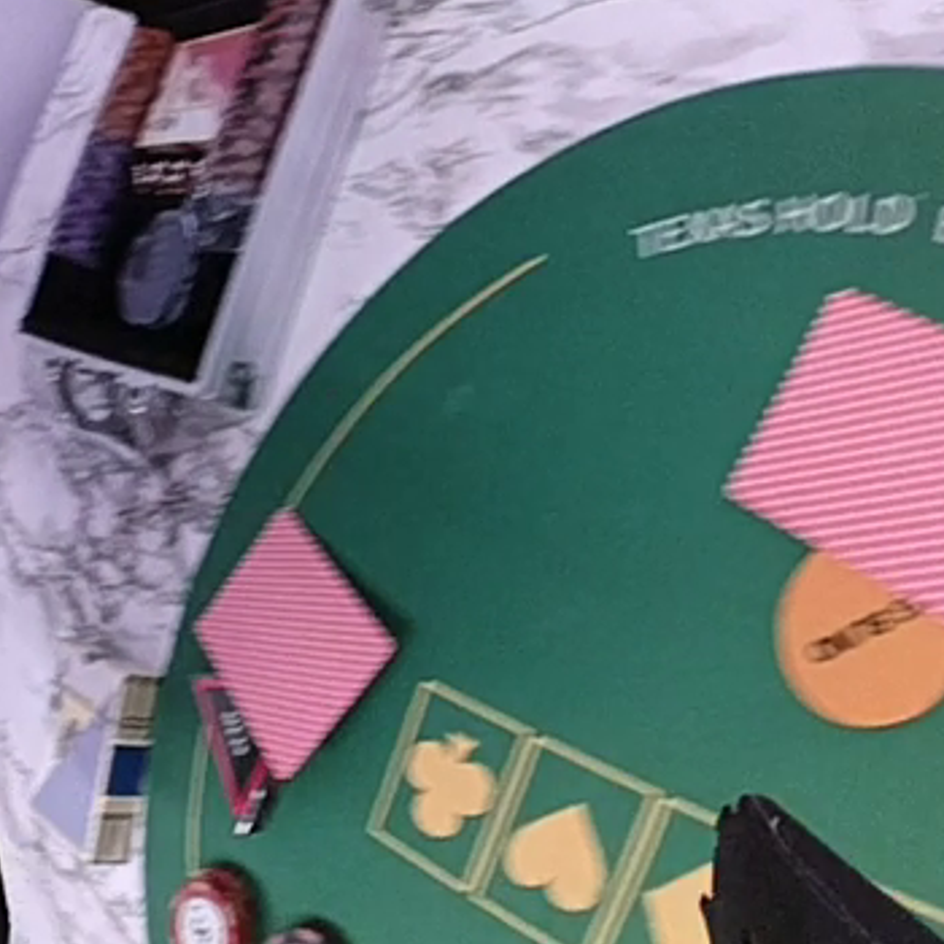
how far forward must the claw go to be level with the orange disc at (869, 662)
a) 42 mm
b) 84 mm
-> b
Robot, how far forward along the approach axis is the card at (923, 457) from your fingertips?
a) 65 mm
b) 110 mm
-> b
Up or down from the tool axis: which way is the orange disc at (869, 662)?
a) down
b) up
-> a
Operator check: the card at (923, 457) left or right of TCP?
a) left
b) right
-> b
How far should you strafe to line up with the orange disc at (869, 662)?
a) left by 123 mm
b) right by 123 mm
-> b
